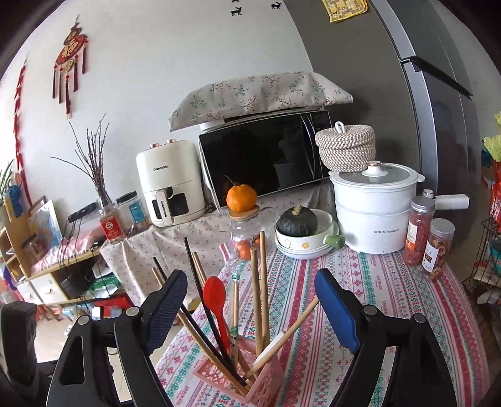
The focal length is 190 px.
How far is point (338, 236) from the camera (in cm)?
39.7
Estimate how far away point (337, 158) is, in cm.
42.7
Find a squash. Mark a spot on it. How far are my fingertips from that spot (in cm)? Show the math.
Where the fingertips would meet: pixel (253, 273), depth ~ 12.9 cm
Squash: pixel (296, 222), depth ~ 45.2 cm
Forward = object depth - fingertip depth = 45.2 - 12.9 = 32.3 cm
Right of the fingertips ~ 10.5 cm
Down from the fingertips ~ -3.1 cm
Distance = sqrt(forward**2 + right**2 + down**2) = sqrt(32.3**2 + 10.5**2 + (-3.1)**2) = 34.1 cm
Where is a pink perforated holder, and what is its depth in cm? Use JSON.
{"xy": [206, 369], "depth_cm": 17.5}
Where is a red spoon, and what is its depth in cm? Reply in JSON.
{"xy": [214, 291], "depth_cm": 20.0}
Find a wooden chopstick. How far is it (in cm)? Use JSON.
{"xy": [266, 328], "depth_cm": 17.6}
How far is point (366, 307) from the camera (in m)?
0.07
